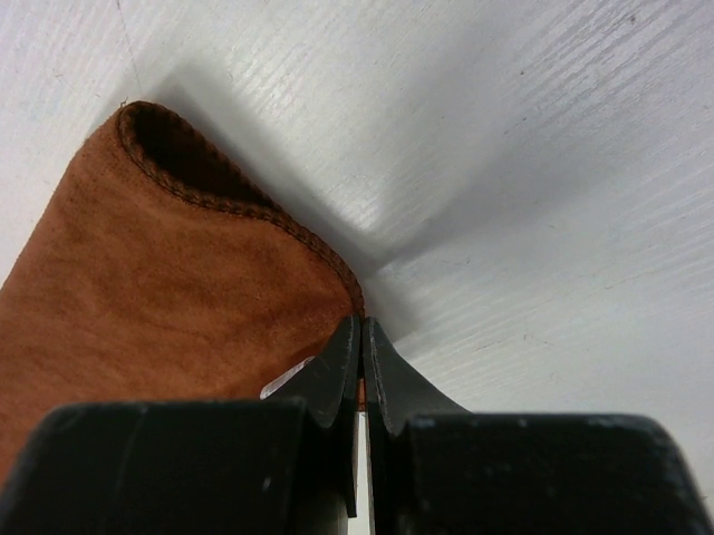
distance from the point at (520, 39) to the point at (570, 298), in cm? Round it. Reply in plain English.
The straight-line distance between the point at (520, 39) and the point at (570, 298) is 9 cm.

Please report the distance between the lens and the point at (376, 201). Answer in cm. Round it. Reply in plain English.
The depth of the point at (376, 201) is 15 cm.

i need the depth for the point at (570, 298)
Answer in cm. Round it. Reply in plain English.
Along the camera's viewing axis, the point at (570, 298) is 15 cm out.

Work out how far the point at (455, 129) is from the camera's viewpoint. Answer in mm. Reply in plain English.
The range from the camera to the point at (455, 129) is 127 mm.

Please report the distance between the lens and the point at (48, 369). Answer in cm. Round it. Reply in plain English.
The point at (48, 369) sits 24 cm from the camera.

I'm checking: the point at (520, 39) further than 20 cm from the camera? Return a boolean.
False

